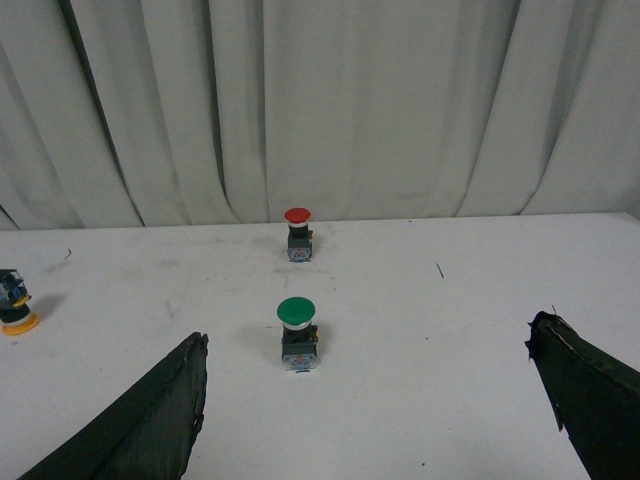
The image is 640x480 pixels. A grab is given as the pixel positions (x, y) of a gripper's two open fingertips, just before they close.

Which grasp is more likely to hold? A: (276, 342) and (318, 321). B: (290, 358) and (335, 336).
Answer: A

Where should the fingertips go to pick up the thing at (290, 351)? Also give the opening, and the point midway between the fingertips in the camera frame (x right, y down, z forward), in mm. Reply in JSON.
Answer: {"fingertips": [[269, 334], [326, 329]], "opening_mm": 60, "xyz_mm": [-24, 91, 417]}

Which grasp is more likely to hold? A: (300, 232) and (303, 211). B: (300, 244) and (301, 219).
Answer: B

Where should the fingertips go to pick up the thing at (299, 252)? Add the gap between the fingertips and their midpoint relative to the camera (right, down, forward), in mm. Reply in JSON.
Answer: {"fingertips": [[279, 232], [317, 230]], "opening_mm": 57, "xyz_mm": [-32, -20, 597]}

